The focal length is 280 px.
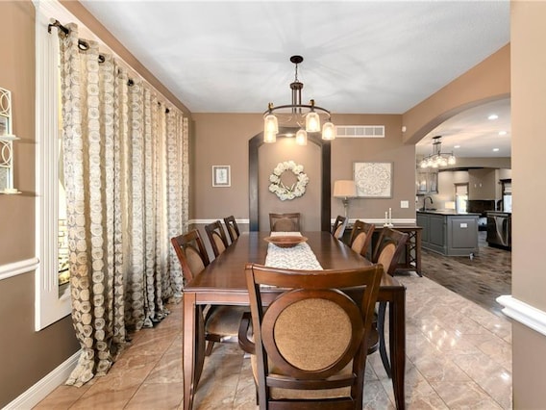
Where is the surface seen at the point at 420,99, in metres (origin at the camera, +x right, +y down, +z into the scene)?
(2.13, -1.53, 4.11)

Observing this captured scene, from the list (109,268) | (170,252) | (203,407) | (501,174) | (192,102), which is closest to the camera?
(203,407)

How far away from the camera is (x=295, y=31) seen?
236 centimetres

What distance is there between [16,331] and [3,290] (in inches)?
10.6

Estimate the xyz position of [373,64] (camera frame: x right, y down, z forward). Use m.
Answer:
(1.06, -1.50, 2.99)

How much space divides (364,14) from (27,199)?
8.73 ft

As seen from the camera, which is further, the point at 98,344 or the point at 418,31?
the point at 418,31

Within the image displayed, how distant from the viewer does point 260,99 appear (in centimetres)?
401

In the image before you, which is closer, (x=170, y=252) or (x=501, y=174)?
(x=170, y=252)

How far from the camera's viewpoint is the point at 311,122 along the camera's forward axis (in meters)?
2.49

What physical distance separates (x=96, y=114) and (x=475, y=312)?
415cm

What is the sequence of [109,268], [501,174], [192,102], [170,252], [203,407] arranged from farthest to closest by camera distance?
1. [501,174]
2. [192,102]
3. [170,252]
4. [109,268]
5. [203,407]

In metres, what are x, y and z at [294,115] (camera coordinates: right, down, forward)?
(0.34, -1.42, 4.42)

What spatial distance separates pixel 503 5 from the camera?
2136mm

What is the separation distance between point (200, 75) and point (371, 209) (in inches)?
135

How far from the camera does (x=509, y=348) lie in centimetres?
239

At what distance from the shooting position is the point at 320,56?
110 inches

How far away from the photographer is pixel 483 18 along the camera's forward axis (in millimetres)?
2289

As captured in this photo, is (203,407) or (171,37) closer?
(203,407)

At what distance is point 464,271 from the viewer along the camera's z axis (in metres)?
4.97

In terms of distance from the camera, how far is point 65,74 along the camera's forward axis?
5.80 feet

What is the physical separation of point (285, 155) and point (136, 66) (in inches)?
103

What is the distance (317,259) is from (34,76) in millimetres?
2173
